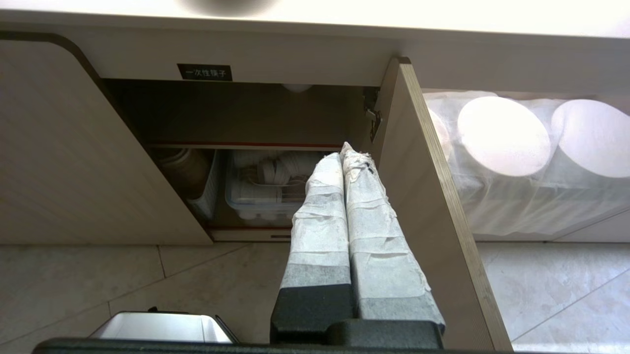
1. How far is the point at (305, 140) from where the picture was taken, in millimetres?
approximately 762 millimetres
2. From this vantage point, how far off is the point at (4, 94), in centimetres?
approximately 40.9 centimetres
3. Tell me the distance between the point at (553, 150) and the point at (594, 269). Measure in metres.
approximately 0.718 metres
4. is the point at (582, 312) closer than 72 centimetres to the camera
no
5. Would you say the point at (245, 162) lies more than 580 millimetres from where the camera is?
yes
